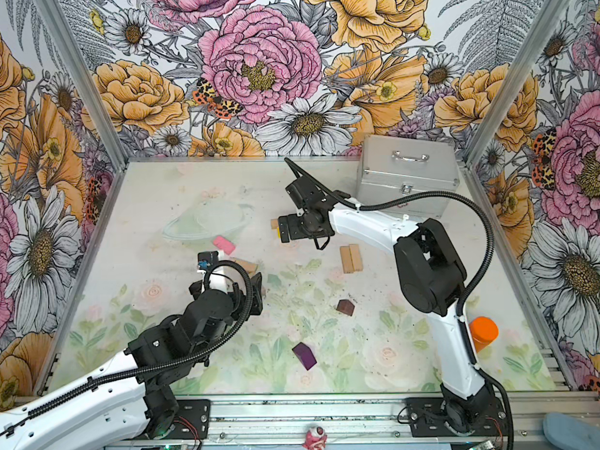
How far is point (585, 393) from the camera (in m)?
0.823
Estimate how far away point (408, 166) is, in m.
1.025
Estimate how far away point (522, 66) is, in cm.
99.1
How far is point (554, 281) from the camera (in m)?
0.910
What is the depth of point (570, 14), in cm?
85.7
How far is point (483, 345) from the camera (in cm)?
77.7
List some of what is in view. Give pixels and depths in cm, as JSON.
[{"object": "purple wood block", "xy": [304, 353], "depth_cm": 83.0}, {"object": "aluminium front rail", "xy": [419, 428], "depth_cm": 74.1}, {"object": "dark brown wood block", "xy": [345, 306], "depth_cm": 89.8}, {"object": "grey blue cushion pad", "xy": [580, 438], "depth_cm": 71.0}]
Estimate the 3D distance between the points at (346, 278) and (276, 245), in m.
0.209
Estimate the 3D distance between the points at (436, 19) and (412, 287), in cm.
70.1
